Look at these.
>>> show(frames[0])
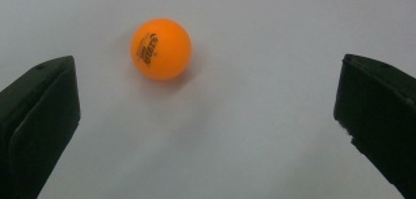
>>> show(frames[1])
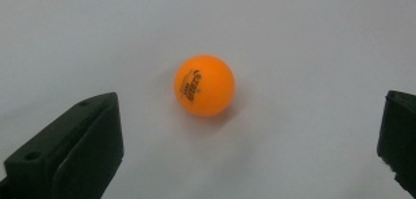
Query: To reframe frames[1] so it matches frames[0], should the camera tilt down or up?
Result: down
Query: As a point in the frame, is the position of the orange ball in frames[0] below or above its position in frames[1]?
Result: above
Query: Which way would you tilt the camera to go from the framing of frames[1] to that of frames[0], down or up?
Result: down
